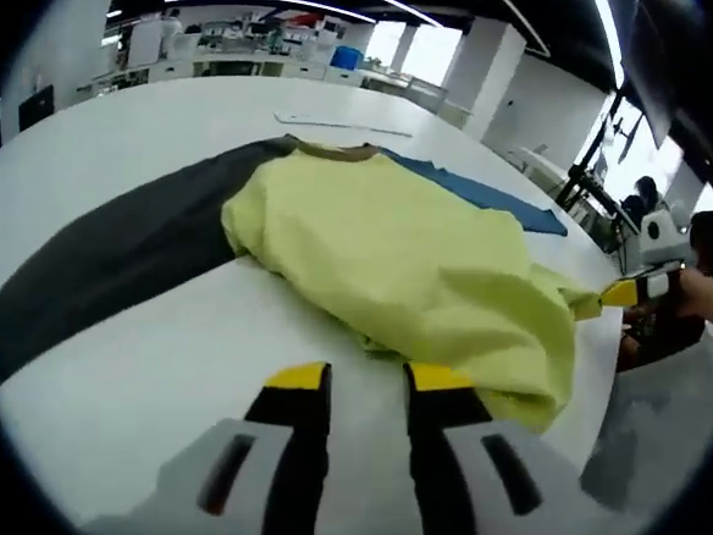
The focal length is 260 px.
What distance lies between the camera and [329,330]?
146 millimetres

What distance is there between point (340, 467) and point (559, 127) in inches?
214.70

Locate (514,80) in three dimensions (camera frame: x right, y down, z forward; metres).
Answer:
(3.113, -3.686, 3.379)

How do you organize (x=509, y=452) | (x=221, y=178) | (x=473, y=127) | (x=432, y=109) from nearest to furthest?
1. (x=509, y=452)
2. (x=221, y=178)
3. (x=432, y=109)
4. (x=473, y=127)

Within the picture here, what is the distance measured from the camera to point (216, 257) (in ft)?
0.507

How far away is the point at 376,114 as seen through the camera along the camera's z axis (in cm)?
56.6

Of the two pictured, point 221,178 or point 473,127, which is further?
point 473,127

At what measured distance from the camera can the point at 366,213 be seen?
20.1cm

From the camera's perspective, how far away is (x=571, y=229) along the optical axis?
48.7 centimetres

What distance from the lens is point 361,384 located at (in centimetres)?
12.8

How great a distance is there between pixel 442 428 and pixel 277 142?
306 millimetres

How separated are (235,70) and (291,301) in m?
3.232

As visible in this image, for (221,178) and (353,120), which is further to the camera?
(353,120)

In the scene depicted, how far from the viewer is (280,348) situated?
130 mm

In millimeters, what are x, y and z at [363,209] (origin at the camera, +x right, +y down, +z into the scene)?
(5, -46, 204)

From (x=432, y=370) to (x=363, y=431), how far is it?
1.88 inches

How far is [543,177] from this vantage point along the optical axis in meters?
1.831

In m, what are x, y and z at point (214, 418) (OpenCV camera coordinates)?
(-0.067, 0.071, 0.093)

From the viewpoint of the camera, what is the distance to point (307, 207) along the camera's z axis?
17.4cm

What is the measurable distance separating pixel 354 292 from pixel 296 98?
57.5cm

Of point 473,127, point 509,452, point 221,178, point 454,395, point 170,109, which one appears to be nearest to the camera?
point 509,452

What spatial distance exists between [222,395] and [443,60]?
6.008 m

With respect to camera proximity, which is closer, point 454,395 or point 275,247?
point 454,395
